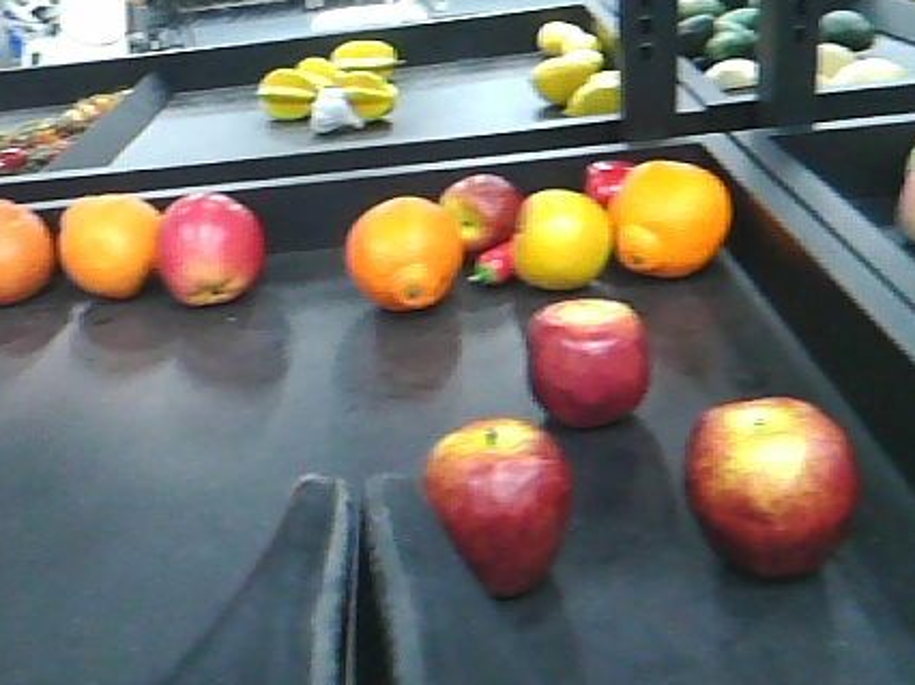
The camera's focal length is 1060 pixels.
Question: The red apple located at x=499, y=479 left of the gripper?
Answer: No.

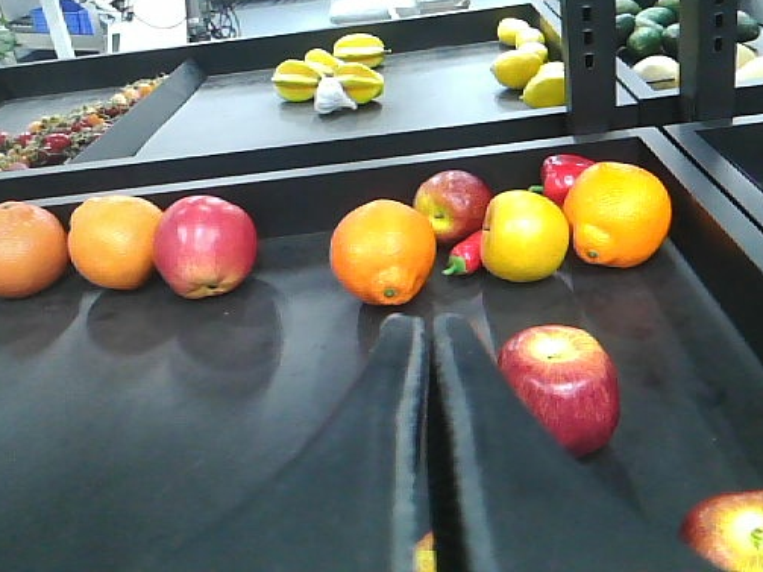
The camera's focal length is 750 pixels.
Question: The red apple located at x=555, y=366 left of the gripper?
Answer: No.

